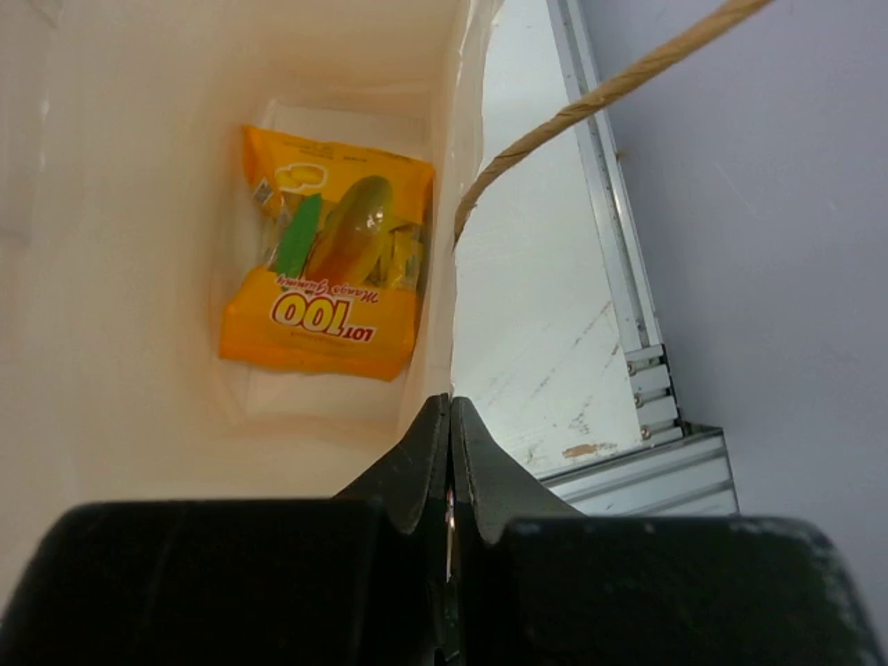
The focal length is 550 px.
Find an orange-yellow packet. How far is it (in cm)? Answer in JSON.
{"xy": [328, 304], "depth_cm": 34.7}
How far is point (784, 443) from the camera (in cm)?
41.8
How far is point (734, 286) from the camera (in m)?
0.427
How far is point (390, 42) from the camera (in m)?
0.342
